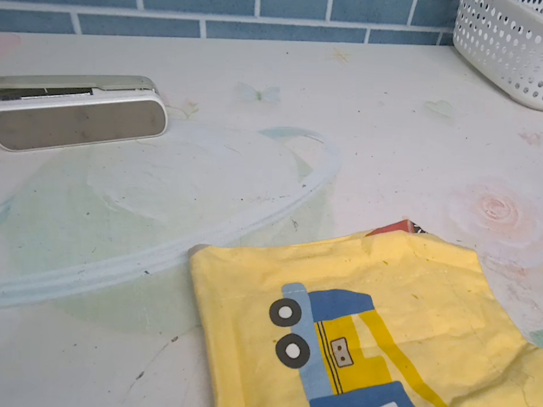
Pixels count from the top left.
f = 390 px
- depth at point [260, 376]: 0.178 m
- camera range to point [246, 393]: 0.173 m
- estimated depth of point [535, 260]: 0.253 m
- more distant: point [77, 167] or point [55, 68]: Point [55, 68]
